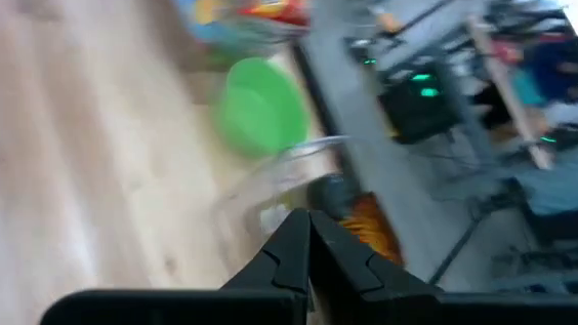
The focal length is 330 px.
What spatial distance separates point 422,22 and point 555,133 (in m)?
1.531

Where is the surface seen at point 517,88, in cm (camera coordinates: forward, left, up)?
(258.5, -174.1, 56.3)

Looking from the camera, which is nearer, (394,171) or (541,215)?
(394,171)

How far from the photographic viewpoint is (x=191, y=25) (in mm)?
332

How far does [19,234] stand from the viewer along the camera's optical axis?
0.216m

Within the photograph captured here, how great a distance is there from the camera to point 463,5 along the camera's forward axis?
10.046 ft

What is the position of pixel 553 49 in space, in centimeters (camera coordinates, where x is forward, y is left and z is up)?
(249.9, -194.6, 82.8)

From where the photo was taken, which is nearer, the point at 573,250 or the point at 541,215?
the point at 573,250

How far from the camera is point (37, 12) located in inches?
10.90

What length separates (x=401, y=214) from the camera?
2.539m

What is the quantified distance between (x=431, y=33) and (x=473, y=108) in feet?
2.996

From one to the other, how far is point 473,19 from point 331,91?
4.240ft

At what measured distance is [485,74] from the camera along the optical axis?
289.8 cm

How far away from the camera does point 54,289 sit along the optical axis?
0.219 m

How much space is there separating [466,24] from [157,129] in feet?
9.908

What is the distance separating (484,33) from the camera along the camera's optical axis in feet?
8.649

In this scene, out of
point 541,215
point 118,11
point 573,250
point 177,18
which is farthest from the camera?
point 541,215

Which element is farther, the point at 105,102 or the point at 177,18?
the point at 177,18

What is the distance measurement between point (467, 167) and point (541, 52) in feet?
4.022

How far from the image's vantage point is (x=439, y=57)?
110.15 inches

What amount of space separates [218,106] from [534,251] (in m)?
4.131

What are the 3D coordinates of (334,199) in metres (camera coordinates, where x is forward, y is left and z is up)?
(0.295, -0.040, -0.033)

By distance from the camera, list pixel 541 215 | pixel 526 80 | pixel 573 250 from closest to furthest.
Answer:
pixel 526 80, pixel 573 250, pixel 541 215
